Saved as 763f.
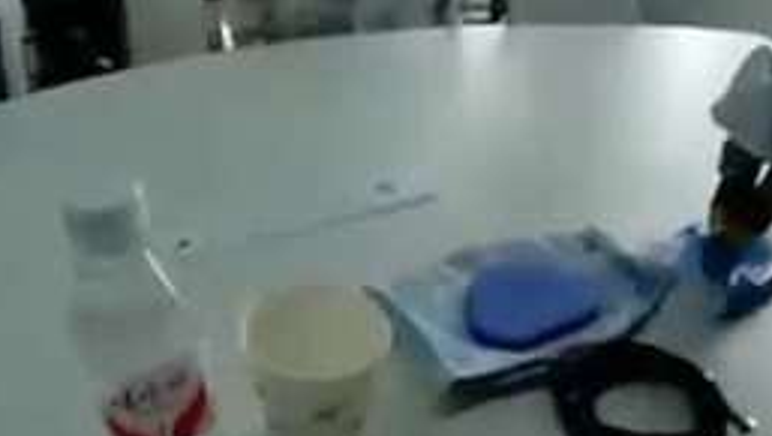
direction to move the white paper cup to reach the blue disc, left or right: right
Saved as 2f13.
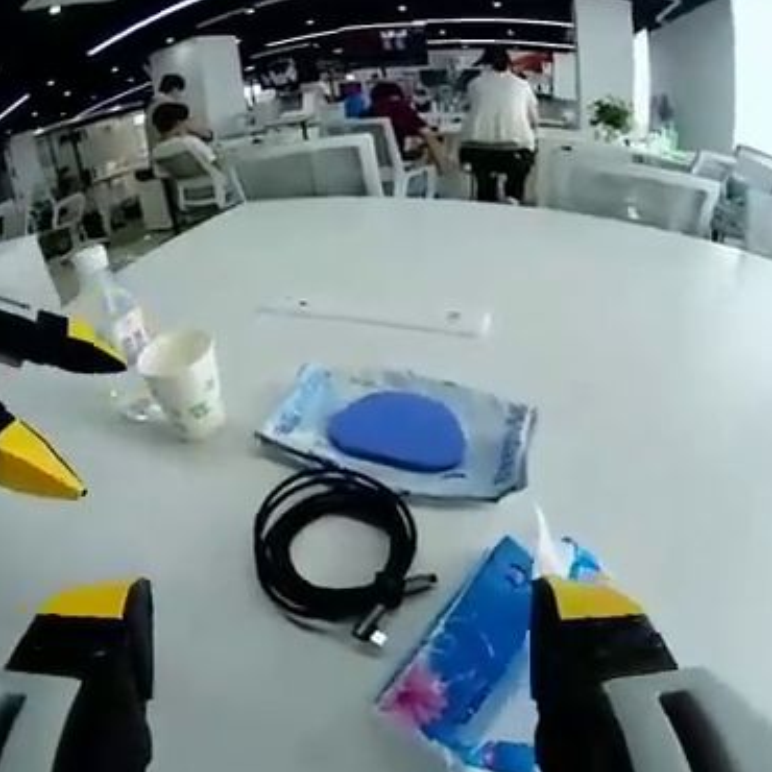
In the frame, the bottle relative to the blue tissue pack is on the left.
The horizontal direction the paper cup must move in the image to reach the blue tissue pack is right.
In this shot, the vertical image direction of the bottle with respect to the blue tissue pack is up.
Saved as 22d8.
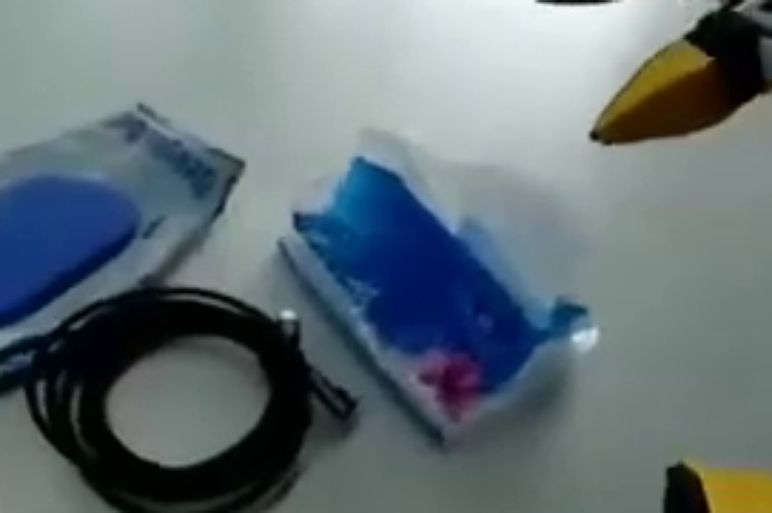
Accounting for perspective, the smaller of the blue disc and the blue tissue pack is the blue disc.
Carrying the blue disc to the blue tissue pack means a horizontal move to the right in the frame.
